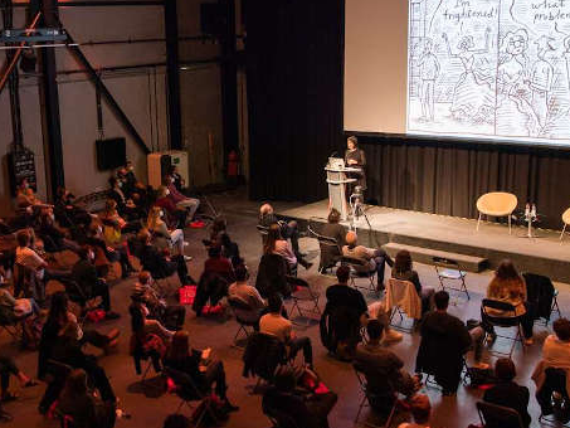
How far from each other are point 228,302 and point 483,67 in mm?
6013

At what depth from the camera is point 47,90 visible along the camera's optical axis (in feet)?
46.4

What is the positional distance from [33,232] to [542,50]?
300 inches

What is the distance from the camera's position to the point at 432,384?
25.3 ft

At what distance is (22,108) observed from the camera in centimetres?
1387

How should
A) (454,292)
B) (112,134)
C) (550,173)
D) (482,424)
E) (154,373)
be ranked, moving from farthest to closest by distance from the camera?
(112,134) → (550,173) → (454,292) → (154,373) → (482,424)

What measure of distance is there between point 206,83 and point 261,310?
1015cm

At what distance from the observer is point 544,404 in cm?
682

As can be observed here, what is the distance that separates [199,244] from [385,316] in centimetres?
492

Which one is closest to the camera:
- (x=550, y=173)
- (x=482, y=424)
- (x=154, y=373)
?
(x=482, y=424)

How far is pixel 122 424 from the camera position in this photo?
689 cm

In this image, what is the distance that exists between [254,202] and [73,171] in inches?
144

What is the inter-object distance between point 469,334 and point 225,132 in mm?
10971

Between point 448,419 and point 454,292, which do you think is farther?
point 454,292

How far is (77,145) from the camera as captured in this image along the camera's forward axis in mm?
14912

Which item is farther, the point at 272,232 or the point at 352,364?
the point at 272,232

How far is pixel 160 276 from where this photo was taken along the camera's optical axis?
9.96m

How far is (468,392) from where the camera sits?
25.0 feet

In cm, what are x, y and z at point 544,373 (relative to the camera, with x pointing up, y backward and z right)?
(-128, -675, 205)

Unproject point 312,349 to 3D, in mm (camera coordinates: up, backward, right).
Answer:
(-1436, -8554, 275)

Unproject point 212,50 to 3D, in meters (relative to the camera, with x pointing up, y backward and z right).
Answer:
(3.58, -17.36, -1.62)

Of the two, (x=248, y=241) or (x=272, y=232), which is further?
(x=248, y=241)

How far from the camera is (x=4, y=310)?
824cm
